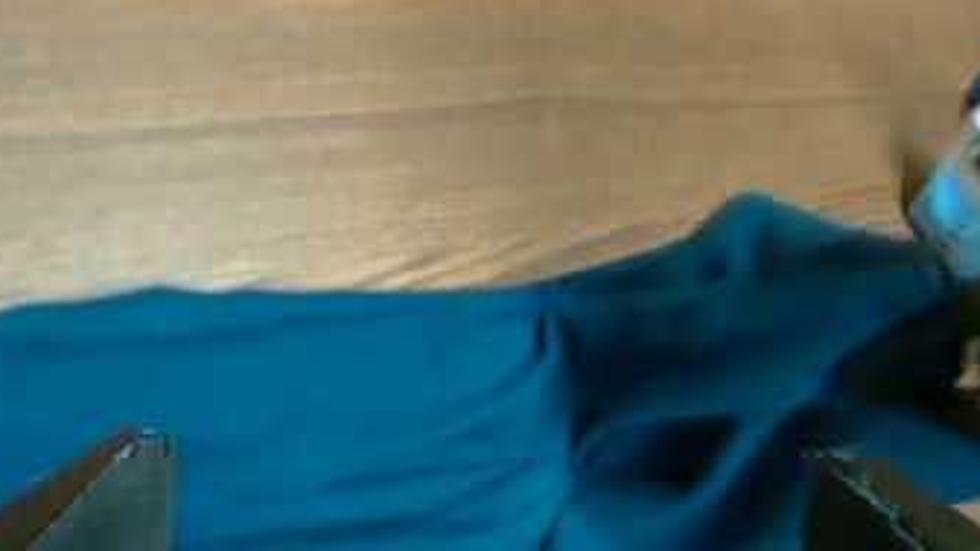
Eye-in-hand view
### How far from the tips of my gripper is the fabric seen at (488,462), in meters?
Estimated at 0.41 m.

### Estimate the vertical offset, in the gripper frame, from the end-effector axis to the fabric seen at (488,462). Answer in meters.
You'd move 0.29 m down.

